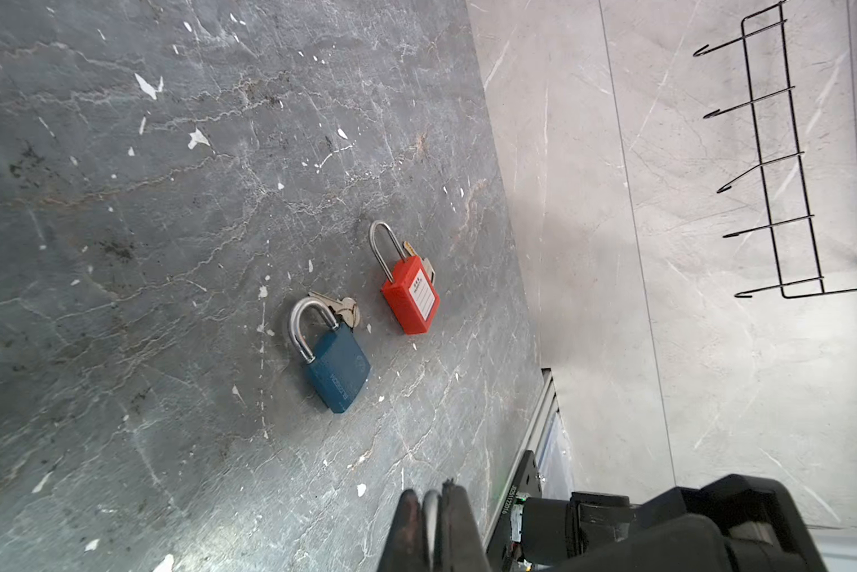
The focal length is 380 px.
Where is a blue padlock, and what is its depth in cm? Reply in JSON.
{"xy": [336, 368], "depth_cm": 21.5}
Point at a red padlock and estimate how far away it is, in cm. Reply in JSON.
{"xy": [411, 295], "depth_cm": 28.5}
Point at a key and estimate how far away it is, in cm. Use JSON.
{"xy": [347, 309], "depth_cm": 24.8}
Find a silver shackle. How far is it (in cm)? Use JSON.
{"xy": [309, 302], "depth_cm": 21.1}
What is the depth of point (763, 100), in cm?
49.3
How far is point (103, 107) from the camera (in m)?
0.15
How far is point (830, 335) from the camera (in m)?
0.52
